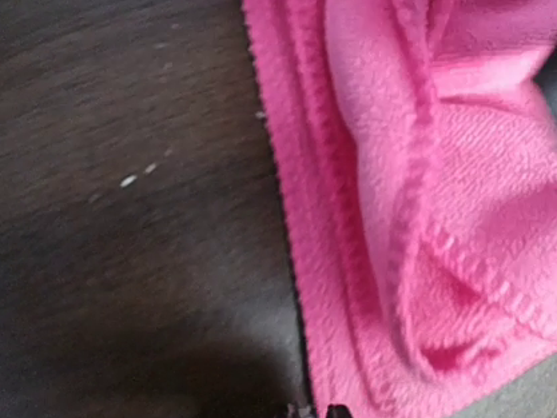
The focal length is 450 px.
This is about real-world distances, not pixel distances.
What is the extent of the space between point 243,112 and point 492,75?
6.3cm

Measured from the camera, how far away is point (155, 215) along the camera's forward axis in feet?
0.317

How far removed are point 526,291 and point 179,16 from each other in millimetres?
97

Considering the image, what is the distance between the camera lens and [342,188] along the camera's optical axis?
0.100 m

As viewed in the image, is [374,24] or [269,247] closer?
[374,24]

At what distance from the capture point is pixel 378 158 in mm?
82

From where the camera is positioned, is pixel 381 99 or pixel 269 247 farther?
pixel 269 247

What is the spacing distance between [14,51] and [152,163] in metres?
0.043

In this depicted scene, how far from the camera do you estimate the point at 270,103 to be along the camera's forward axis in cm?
10.3

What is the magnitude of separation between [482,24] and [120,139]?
9.4cm

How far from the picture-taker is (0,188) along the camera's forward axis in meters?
0.087

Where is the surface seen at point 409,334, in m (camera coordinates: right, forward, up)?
(0.026, 0.085, -0.025)

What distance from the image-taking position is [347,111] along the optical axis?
8.7 centimetres

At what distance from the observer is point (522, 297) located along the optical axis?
0.077 m

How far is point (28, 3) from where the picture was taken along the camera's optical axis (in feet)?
0.289

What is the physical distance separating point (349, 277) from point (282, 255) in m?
0.016

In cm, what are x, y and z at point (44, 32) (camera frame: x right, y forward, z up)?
(-5.5, 8.9, 4.0)

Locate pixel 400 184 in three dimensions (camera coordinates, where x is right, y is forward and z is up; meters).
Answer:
(0.022, 0.081, 0.004)

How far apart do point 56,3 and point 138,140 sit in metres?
0.040

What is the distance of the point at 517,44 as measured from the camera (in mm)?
102

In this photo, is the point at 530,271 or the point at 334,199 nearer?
the point at 530,271
